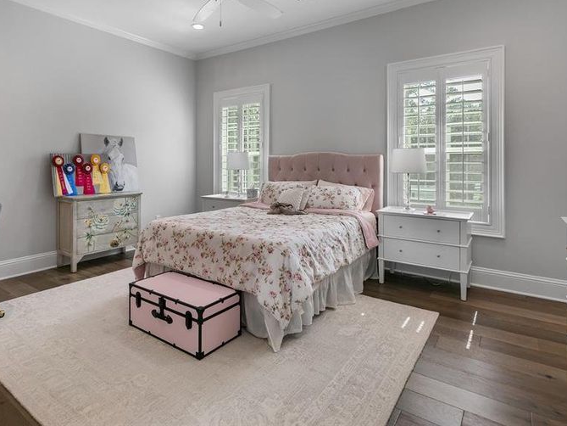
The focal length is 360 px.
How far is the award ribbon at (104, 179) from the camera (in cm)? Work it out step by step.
Opposite edges: (104, 162), (106, 193)
True size ≈ 41.7 cm
Size in pixels = sqrt((106 - 104)^2 + (193 - 162)^2) = 31 px
Depth = focal length * true size / size in pixels = 360 * 41.7 / 31 = 484.3 cm
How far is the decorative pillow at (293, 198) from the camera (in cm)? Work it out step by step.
Opposite edges: (277, 198), (305, 198)
True size ≈ 32.2 cm
Size in pixels = 305 - 277 = 28 px
Depth = focal length * true size / size in pixels = 360 * 32.2 / 28 = 414.0 cm
